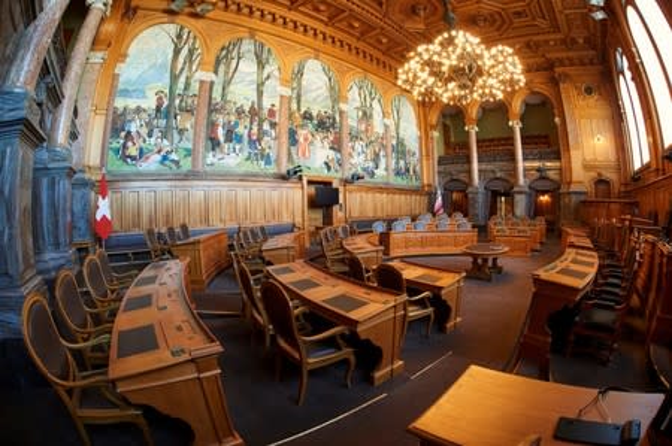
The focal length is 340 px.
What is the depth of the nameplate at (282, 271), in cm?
440.6
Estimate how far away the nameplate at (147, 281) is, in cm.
378.1
